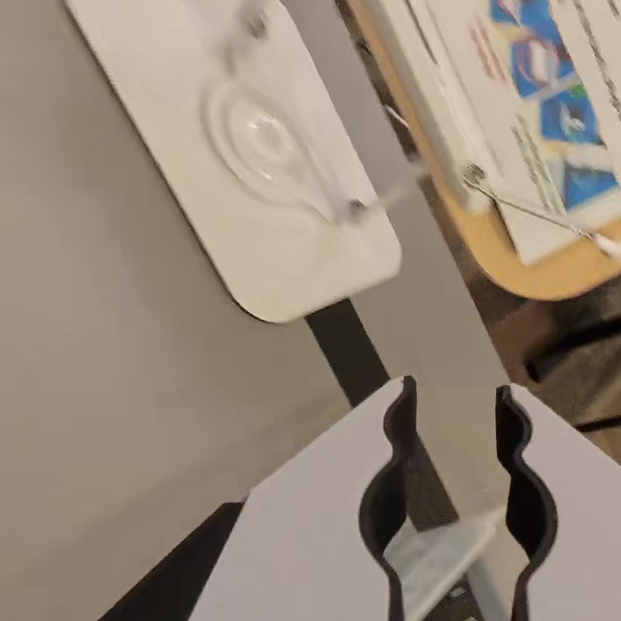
In camera coordinates, the spot at pixel [461, 384] has a depth of 518 mm.
Between the spot at pixel [76, 85] and the spot at pixel [393, 473], the object deeper in the scene is the spot at pixel [76, 85].
The z-distance from the camera to the spot at pixel [290, 157] is 480 mm.
Comparing how far the spot at pixel [460, 332] and the spot at pixel [110, 82] are from the camera, the nearer is the spot at pixel [110, 82].
Taking depth into account, the spot at pixel [110, 82] and the spot at pixel [275, 62] are 129 mm apart.
Relative to the camera, the spot at pixel [275, 62] sits at a depth of 508 mm.
distance from the spot at pixel [76, 85] to the spot at pixel [393, 473] is roughly 375 mm
